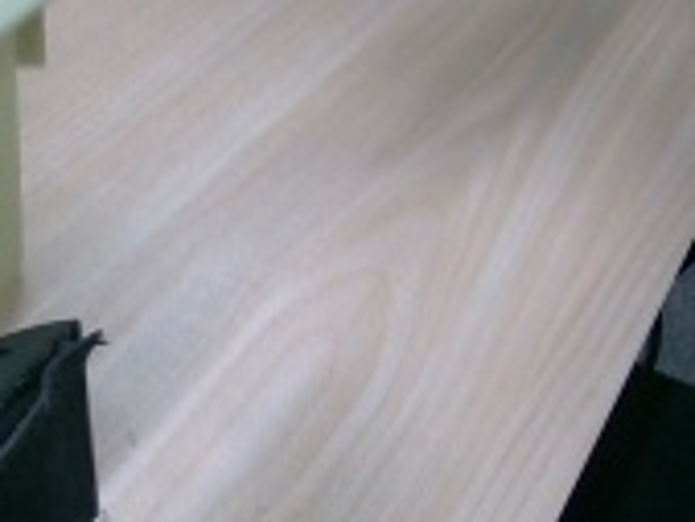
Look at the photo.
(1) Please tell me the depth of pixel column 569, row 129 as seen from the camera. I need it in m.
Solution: 0.266m or so.
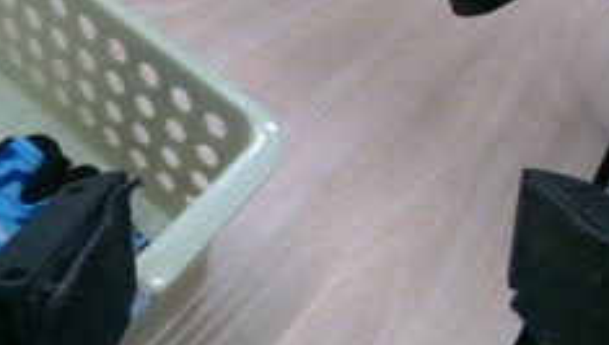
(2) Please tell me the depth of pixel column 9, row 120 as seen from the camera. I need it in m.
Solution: 0.243m or so.
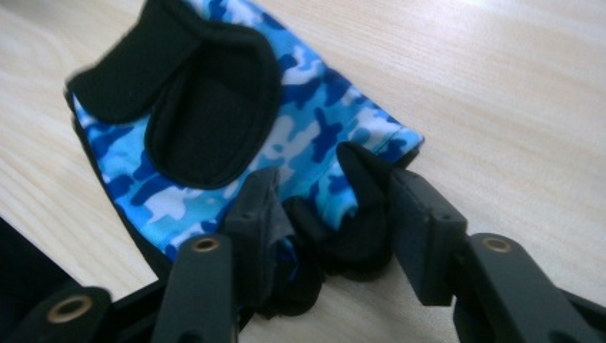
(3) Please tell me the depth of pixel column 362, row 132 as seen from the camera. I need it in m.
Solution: 0.100m or so.
